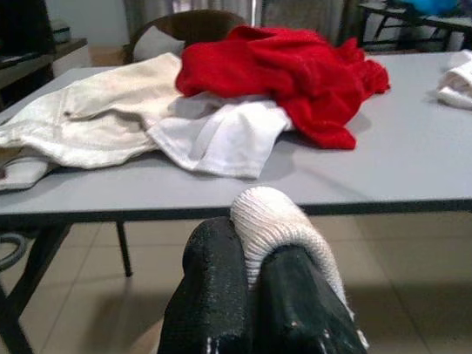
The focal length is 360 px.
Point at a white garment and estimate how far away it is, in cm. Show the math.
Position in the image: (216, 135)
Edge pixels: (150, 129), (275, 138)
Apparent size = sqrt((275 - 150)**2 + (138 - 129)**2) = 125 px
Real size ~ 15.1 cm
Distance = focal length * real size / apparent size = 360 * 15.1 / 125 = 43.5 cm
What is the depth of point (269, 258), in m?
0.07
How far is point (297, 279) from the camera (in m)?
0.07
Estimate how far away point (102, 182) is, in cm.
38.3
